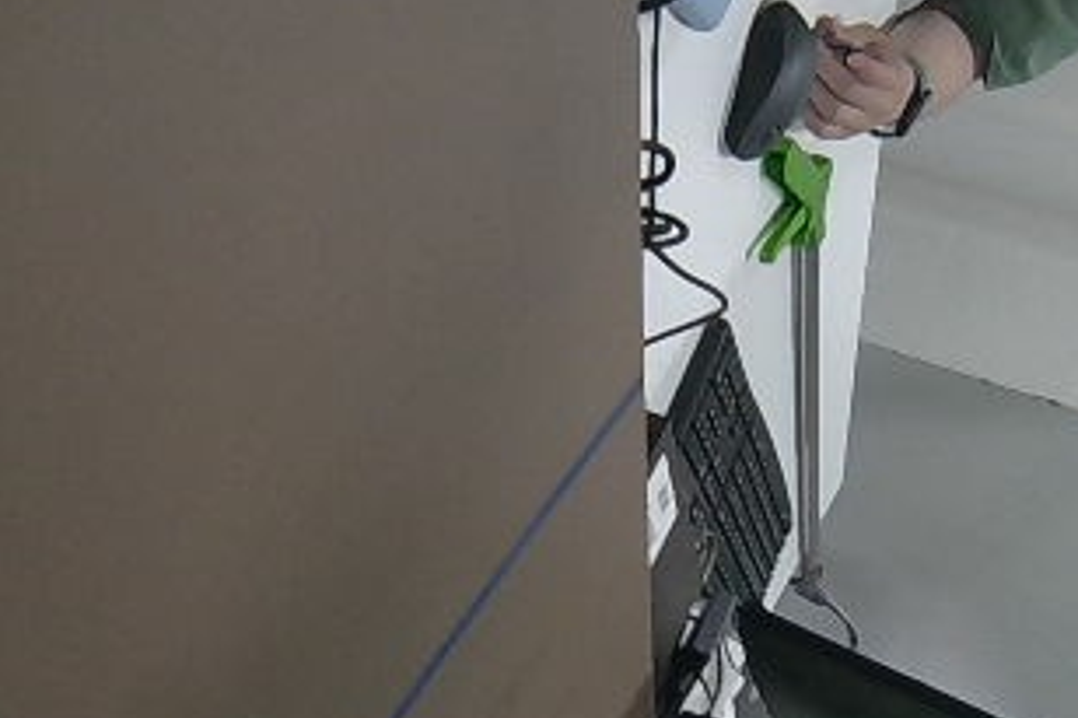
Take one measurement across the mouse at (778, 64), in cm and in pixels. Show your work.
Actual size ≈ 10.5 cm
Opposite edges: (752, 158), (794, 9)
Size in the image = √((794 − 752)² + (158 − 9)²) = 155 px
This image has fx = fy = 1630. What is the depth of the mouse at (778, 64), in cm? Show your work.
Depth = focal length × actual size / size in the image = 1630 × 10.5 / 155 = 110.4 cm
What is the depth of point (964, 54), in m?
1.401
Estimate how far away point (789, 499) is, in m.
1.393
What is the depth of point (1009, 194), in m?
2.641
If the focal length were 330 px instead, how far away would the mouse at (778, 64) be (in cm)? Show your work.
Depth = focal length × actual size / size in the image = 330 × 10.5 / 155 = 22.4 cm
